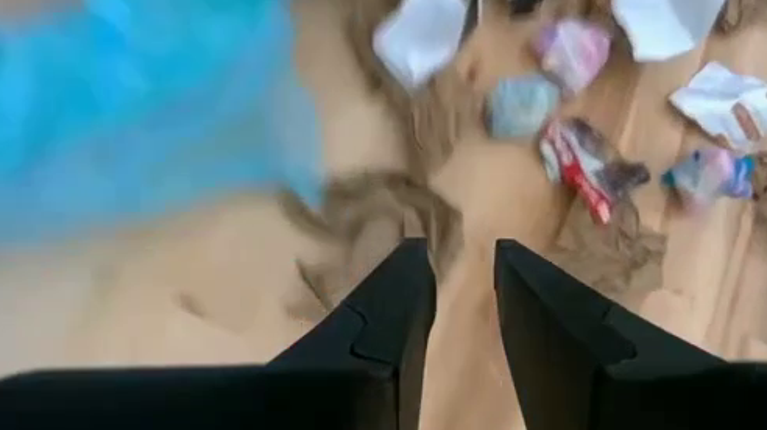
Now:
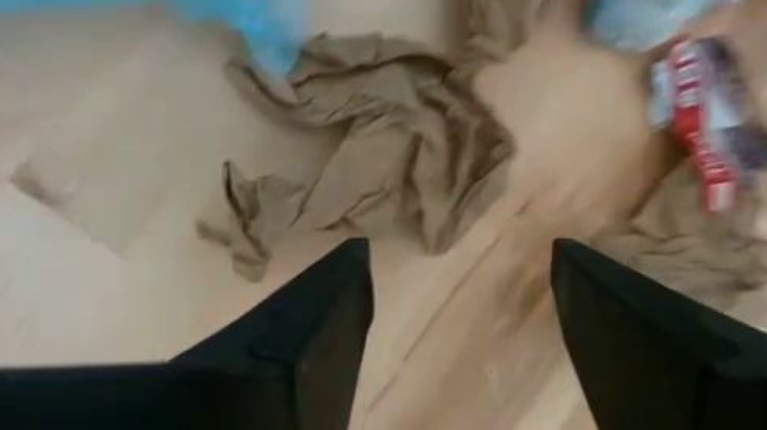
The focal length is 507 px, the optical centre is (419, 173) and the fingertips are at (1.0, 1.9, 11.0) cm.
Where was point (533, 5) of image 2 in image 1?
[452, 130]
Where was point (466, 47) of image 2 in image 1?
[418, 164]
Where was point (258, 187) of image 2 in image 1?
[318, 269]
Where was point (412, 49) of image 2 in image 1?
[386, 173]
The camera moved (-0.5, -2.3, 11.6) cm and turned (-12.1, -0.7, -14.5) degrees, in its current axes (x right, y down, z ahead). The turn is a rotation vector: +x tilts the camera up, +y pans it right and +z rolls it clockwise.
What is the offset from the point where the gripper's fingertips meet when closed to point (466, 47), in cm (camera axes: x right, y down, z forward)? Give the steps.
In image 1: (418, 164)
Lens distortion: small
With the camera's turn undone = (418, 164) rotated by (12.1, 0.7, 14.5) degrees = (440, 57)
Disparity in x = 440 - 466 = -26 px
Pixels from centre = 440 - 419 = 21 px
Depth = (focal length · move right - pixels from centre · move ahead) / disparity = (507 · (-0.5) - 21 · 11.6) / (-26) = (-253.5 - 243.6) / (-26) = -497.1 / (-26) = 19.1 cm
Right of the camera = (x - centre x) · depth / focal length = (466 - 419) · 19.1 / 507 = 1.8 cm
Down from the camera = (y - centre y) · depth / focal length = (47 - 173) · 19.1 / 507 = -4.7 cm
Offset = (right, down, depth) - fingertips = (1.8, -4.7, 19.1) - (1.0, 1.9, 11.0) = (0.8, -6.6, 8.1) cm
Between the fingers? no
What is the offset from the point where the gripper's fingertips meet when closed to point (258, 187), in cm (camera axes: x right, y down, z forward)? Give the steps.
In image 1: (318, 269)
Lens distortion: small
With the camera's turn undone = (318, 269) rotated by (12.1, 0.7, 14.5) degrees = (318, 135)
Disparity in x = 318 - 258 = 60 px
Pixels from centre = 318 - 419 = -101 px
Depth = (focal length · move right - pixels from centre · move ahead) / disparity = (507 · (-0.5) - (-101) · 11.6) / 60 = (-253.5 - (-1171.6)) / 60 = 918.1 / 60 = 15.3 cm
Right of the camera = (x - centre x) · depth / focal length = (258 - 419) · 15.3 / 507 = -4.9 cm
Down from the camera = (y - centre y) · depth / focal length = (187 - 173) · 15.3 / 507 = 0.4 cm
Offset = (right, down, depth) - fingertips = (-4.9, 0.4, 15.3) - (1.0, 1.9, 11.0) = (-5.9, -1.5, 4.3) cm
Between the fingers? no
